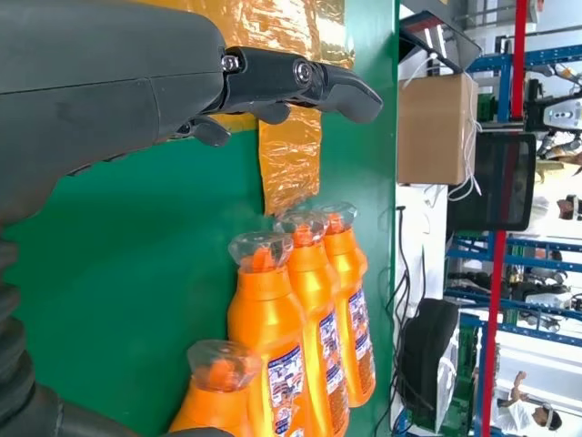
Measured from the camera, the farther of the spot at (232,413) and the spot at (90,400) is the spot at (232,413).
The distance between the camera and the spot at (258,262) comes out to 340 mm.
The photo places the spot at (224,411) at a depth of 293 mm.
